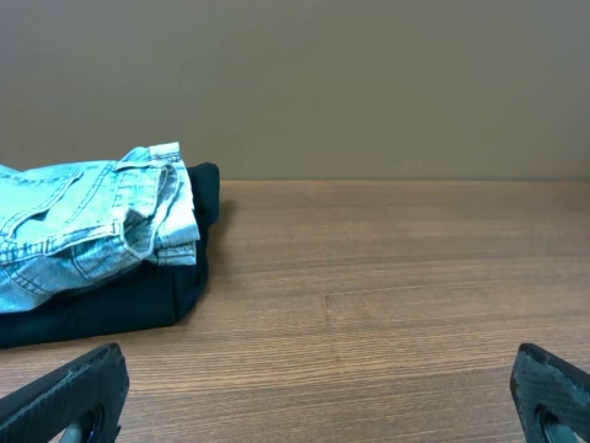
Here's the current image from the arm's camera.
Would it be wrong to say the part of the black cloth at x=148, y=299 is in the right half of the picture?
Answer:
Yes
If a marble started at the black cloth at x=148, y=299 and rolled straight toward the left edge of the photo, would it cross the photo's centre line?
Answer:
No
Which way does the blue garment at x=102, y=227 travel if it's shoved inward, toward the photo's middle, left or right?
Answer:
Right
